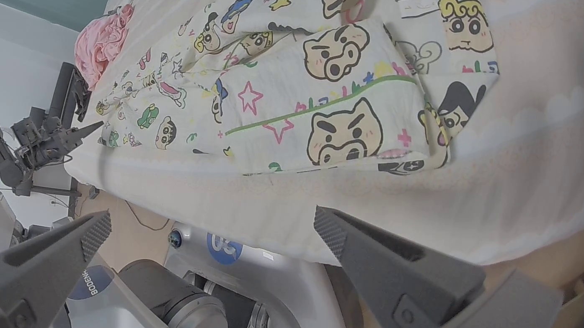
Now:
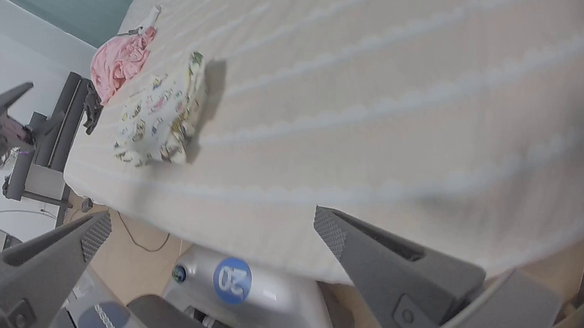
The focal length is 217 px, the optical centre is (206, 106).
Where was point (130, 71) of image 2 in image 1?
[111, 52]
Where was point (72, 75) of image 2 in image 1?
[65, 65]
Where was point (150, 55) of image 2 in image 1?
[128, 33]
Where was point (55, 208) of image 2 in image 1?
[66, 198]
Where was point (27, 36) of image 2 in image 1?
[15, 32]
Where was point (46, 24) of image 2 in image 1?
[32, 18]
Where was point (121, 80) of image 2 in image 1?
[104, 62]
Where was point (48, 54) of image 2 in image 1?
[39, 47]
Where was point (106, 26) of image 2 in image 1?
[93, 12]
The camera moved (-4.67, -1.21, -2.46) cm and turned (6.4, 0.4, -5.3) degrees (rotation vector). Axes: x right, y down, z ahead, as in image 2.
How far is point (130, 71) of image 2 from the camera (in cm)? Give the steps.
Same point in image 1: (111, 52)
Lens distortion: too large to triangulate
Depth ≈ 74.3 cm
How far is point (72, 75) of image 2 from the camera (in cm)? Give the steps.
Same point in image 1: (65, 65)
Lens distortion: too large to triangulate
Depth ≈ 242.4 cm
